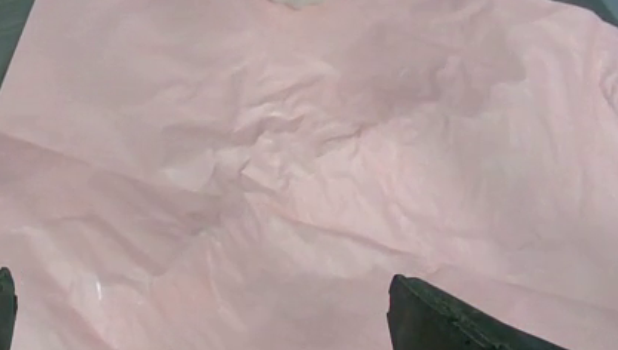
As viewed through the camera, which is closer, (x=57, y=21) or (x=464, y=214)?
(x=57, y=21)

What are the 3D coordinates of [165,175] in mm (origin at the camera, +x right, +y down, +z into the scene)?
(-103, 1, 448)

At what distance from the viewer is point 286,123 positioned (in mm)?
507

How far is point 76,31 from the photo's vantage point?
0.467 meters

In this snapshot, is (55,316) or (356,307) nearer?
(55,316)

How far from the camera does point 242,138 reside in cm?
48.5

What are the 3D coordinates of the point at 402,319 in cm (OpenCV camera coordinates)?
(2.0, 3.1, 14.2)

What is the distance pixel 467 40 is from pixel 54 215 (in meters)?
0.404

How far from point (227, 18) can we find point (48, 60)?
157 mm

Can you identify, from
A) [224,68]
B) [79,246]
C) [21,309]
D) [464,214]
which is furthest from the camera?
[464,214]

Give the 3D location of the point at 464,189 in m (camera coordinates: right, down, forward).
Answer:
(0.126, 0.012, 0.554)

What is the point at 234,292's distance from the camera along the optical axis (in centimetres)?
43.3

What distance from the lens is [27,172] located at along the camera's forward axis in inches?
14.89

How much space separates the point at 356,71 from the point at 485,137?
12.1 centimetres

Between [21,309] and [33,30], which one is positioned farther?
[33,30]

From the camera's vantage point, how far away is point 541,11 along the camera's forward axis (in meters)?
0.630

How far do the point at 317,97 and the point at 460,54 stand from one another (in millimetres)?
147

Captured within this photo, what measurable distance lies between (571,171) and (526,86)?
0.085m

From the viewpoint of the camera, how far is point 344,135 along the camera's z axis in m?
0.518

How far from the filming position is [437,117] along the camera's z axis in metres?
0.552

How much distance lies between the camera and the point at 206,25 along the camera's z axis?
1.717ft

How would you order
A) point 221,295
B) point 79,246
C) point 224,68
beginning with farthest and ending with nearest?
1. point 224,68
2. point 221,295
3. point 79,246

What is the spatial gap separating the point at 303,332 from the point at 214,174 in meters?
0.129
